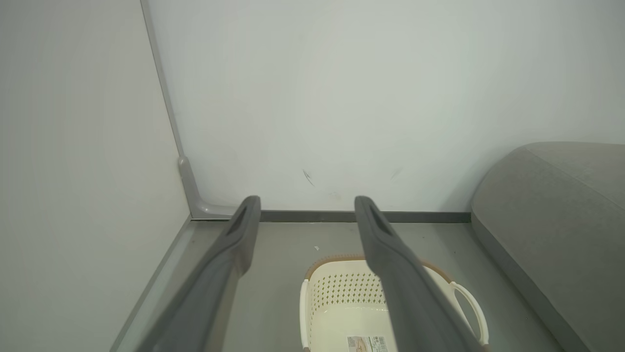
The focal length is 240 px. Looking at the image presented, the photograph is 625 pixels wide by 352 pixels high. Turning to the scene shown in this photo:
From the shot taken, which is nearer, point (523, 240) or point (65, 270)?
point (65, 270)

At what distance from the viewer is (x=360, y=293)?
0.520 metres

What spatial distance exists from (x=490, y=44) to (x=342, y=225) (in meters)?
0.599

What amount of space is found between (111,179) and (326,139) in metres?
0.452

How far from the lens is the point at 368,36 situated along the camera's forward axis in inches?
19.66

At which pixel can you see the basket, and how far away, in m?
(342,293), 0.516 m

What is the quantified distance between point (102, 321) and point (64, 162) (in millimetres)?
261

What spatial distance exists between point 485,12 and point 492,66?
0.117 m

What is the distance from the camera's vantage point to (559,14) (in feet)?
1.548

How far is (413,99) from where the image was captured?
0.574 metres

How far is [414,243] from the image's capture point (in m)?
0.712

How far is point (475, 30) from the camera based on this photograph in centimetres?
49.5

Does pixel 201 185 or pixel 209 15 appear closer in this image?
pixel 209 15

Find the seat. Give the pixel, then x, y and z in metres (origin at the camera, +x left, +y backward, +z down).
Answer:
(552, 205), at (-0.481, -0.459, 0.071)

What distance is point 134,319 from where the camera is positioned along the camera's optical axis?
439 millimetres

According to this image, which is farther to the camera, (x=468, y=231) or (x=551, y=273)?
(x=468, y=231)

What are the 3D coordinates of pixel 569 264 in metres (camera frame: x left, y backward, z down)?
(-0.475, -0.415, 0.174)

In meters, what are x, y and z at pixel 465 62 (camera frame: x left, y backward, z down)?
(-0.345, -0.529, -0.243)

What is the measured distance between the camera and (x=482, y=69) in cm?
53.7
